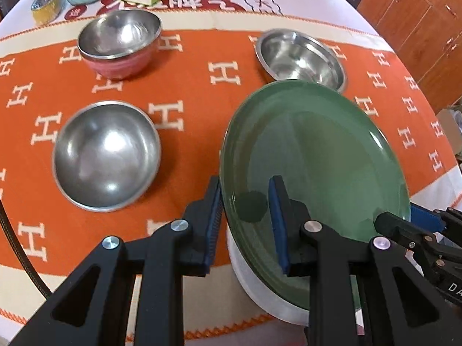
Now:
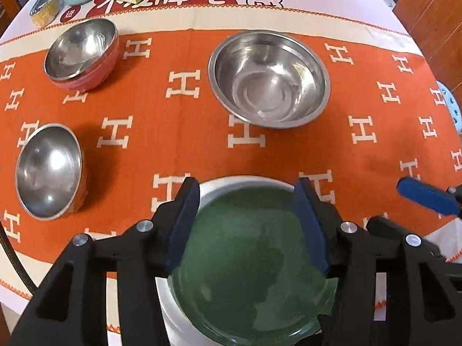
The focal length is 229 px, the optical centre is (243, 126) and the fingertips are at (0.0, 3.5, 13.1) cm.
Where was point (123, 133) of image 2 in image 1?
[175, 116]
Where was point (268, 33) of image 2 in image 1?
[291, 32]
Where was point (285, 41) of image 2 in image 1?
[305, 39]
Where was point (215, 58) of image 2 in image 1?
[259, 49]
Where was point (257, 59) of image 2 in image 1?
[284, 54]
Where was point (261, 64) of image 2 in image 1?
[287, 58]
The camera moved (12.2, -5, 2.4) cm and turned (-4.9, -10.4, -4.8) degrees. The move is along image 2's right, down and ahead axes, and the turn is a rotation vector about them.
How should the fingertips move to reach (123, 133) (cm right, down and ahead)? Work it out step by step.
Match in image 1: (175, 116)
Lens distortion: too large to triangulate
Depth ~ 26.3 cm
Right of the camera ~ -15.4 cm
Down from the camera ~ 0.9 cm
From the fingertips = (right, down, depth) - fingertips = (-15.4, 0.9, 26.3) - (0.0, 3.5, 13.1) = (-15.4, -2.6, 13.2) cm
Would the fingertips close on that exact spot? no
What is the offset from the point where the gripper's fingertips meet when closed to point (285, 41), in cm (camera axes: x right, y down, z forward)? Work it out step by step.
Match in image 1: (305, 39)
Lens distortion: small
Without the rotation = (305, 39) rotated by (4.9, 10.4, 4.8) degrees = (365, 16)
Disparity in x = 365 - 285 = 80 px
Pixels from centre = 365 - 243 = 122 px
Depth = (focal length * move right - pixels from centre * move ahead) / disparity = (229 * 12.2 - 122 * 2.4) / 80 = (2793.8 - 292.8) / 80 = 2501 / 80 = 31.3 cm
Right of the camera ~ 6.1 cm
Down from the camera ~ -12.3 cm
From the fingertips = (right, down, depth) - fingertips = (6.1, -12.3, 31.3) - (0.0, 3.5, 13.1) = (6.1, -15.8, 18.2) cm
Would the fingertips close on that exact spot? no
